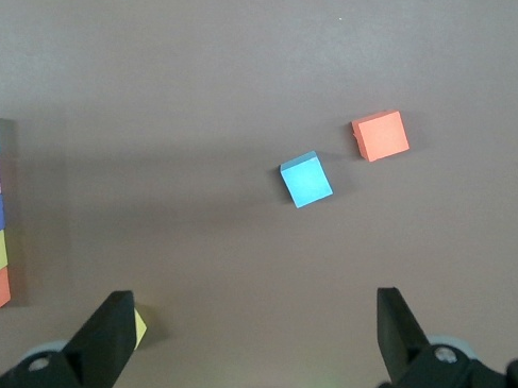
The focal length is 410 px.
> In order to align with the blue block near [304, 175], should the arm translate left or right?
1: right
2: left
1: right
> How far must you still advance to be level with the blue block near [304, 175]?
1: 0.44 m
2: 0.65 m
1: 0.44 m
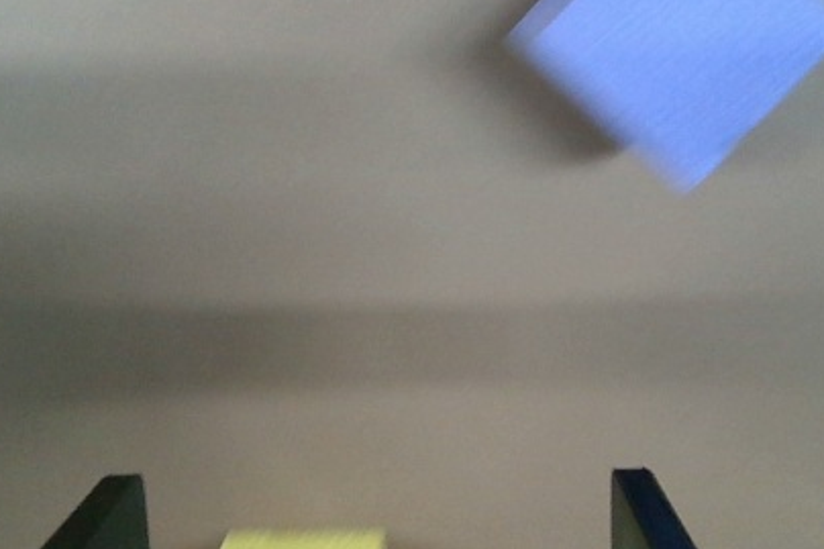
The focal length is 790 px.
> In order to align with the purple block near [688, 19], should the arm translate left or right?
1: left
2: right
2: right
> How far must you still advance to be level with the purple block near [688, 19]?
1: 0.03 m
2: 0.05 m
2: 0.05 m
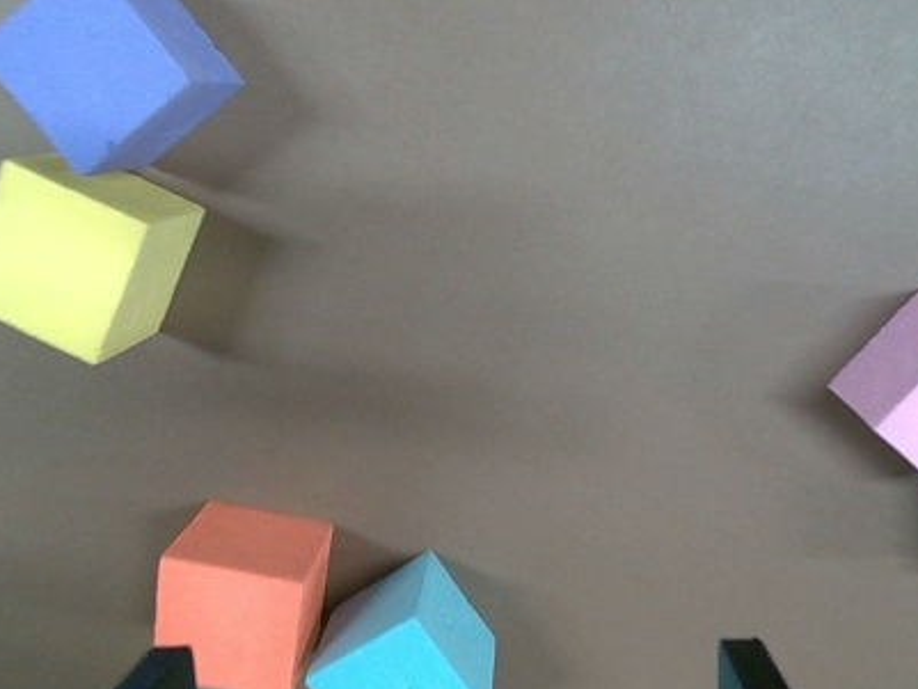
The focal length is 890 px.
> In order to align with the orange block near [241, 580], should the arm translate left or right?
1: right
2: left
2: left
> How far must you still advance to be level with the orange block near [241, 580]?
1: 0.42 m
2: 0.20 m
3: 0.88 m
2: 0.20 m
